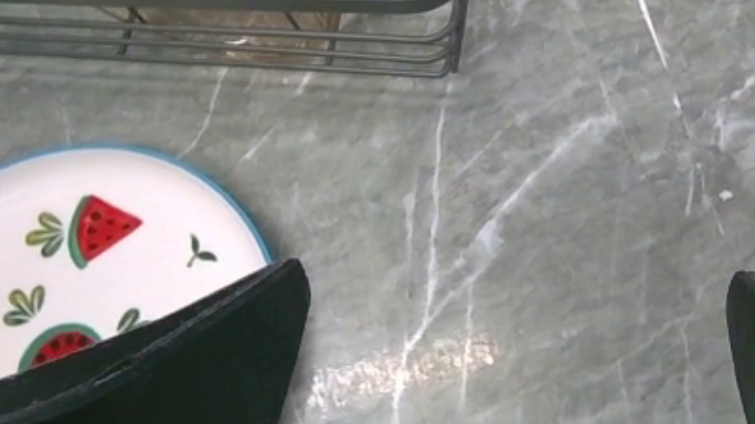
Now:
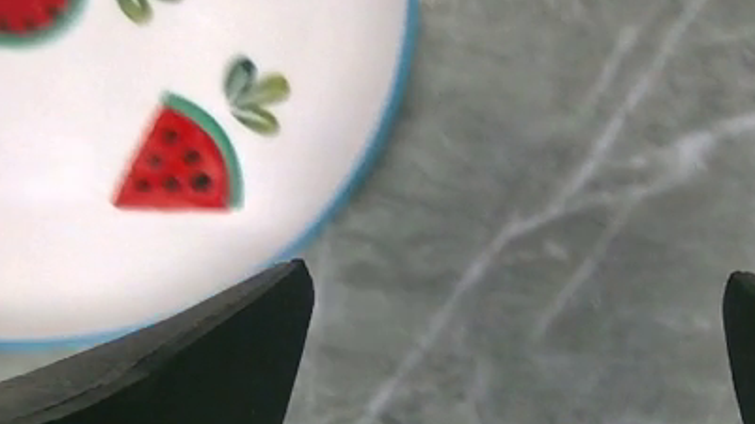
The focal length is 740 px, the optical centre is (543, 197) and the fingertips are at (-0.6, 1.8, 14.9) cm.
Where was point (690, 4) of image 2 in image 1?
[434, 163]
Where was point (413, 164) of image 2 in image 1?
[327, 345]
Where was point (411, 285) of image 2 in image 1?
[365, 418]
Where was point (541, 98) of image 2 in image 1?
[380, 264]
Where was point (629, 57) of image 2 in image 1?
[417, 210]
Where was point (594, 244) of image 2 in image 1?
[464, 325]
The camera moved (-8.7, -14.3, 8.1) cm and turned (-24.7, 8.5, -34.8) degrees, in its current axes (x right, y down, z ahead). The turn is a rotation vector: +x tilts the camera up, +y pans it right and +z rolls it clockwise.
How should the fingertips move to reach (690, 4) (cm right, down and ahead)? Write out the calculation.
In image 1: (434, 163)
Lens distortion: small
Corrected for the turn = (434, 163) rotated by (24.7, -8.5, 34.8) degrees = (453, -279)
Parallax in y = -279 - 4 = -283 px
Pixels from centre = -279 - 197 = -476 px
Depth = (focal length * move down - pixels from centre * move ahead) / parallax = (740 * (-14.3) - (-476) * 8.1) / (-283) = (-10582 - (-3855.6)) / (-283) = -6726.4 / (-283) = 23.8 cm
Right of the camera = (x - centre x) * depth / focal length = (690 - 543) * 23.8 / 740 = 4.7 cm
Down from the camera = (y - centre y) * depth / focal length = (4 - 197) * 23.8 / 740 = -6.2 cm
From the fingertips = (right, down, depth) - fingertips = (4.7, -6.2, 23.8) - (-0.6, 1.8, 14.9) = (5.3, -8.0, 8.9) cm
If I closed now, would that point be between the fingertips? no
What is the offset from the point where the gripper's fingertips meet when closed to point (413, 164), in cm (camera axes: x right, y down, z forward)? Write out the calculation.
In image 1: (327, 345)
Lens distortion: small
Corrected for the turn = (327, 345) rotated by (24.7, -8.5, 34.8) degrees = (242, -166)
Parallax in y = -166 - 164 = -330 px
Pixels from centre = -166 - 197 = -363 px
Depth = (focal length * move down - pixels from centre * move ahead) / parallax = (740 * (-14.3) - (-363) * 8.1) / (-330) = (-10582 - (-2940.3)) / (-330) = -7641.7 / (-330) = 23.2 cm
Right of the camera = (x - centre x) * depth / focal length = (413 - 543) * 23.2 / 740 = -4.1 cm
Down from the camera = (y - centre y) * depth / focal length = (164 - 197) * 23.2 / 740 = -1.0 cm
From the fingertips = (right, down, depth) - fingertips = (-4.1, -1.0, 23.2) - (-0.6, 1.8, 14.9) = (-3.5, -2.8, 8.3) cm
If I closed now, would that point be between the fingertips? no
